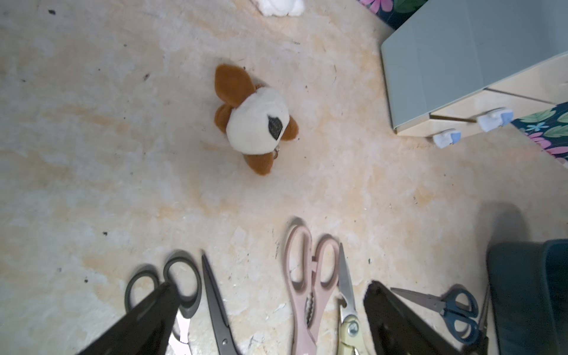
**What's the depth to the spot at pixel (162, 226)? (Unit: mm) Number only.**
182

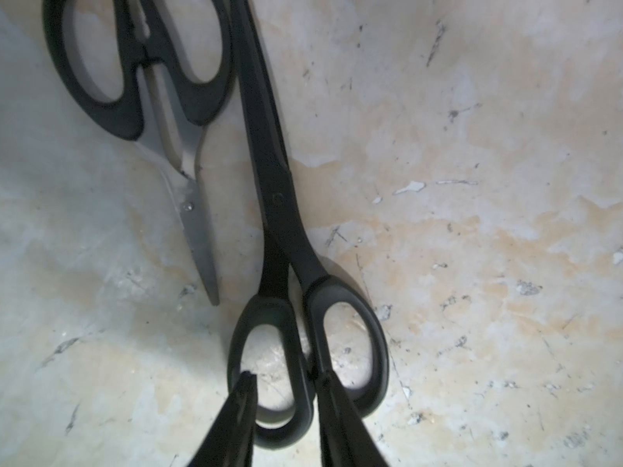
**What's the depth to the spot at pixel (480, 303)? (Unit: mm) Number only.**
134

